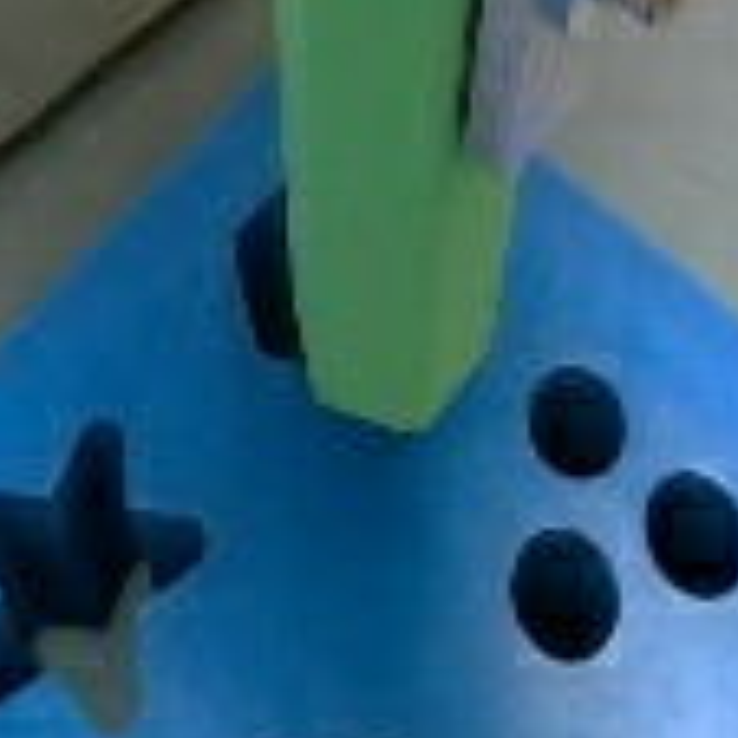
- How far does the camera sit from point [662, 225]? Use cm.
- 28.3 centimeters
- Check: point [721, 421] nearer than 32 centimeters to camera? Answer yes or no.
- Yes
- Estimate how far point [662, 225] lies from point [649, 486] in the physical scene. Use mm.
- 103 millimeters
